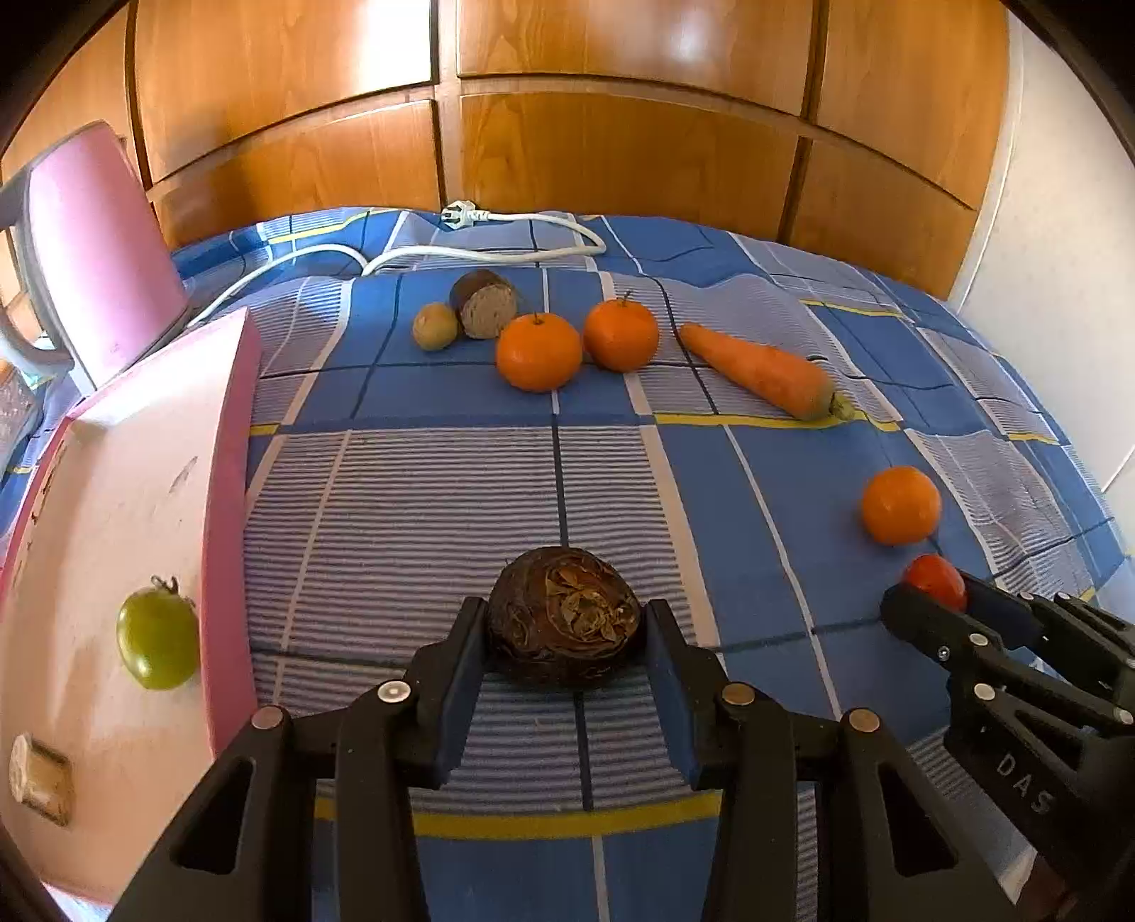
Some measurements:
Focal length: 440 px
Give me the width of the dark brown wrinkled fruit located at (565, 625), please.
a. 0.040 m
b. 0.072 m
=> a.
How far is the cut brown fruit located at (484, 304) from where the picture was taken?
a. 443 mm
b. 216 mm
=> b.
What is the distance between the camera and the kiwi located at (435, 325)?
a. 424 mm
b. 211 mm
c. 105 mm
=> b.
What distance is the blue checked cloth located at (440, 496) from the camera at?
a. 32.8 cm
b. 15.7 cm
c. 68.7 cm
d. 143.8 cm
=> b.
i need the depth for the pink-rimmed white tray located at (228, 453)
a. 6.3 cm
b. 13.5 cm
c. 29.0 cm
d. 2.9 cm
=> b.
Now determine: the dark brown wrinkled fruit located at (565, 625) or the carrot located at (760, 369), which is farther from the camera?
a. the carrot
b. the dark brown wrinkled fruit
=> a.
